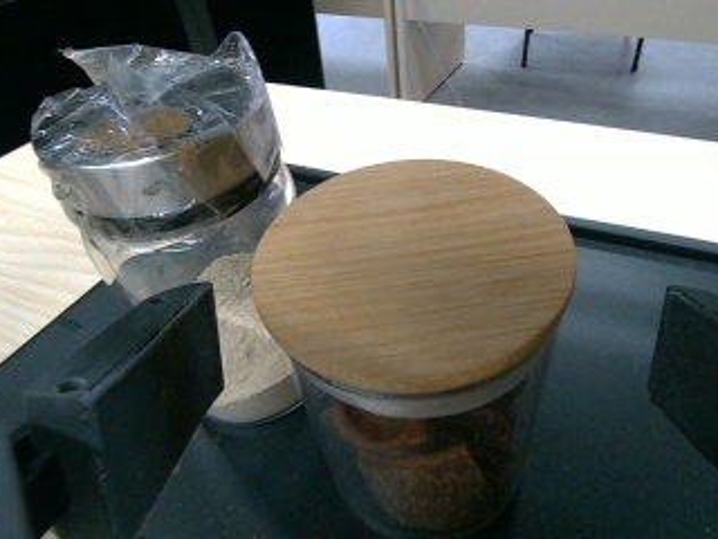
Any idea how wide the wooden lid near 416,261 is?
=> ~0.064 meters
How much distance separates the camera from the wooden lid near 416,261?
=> ~0.100 meters
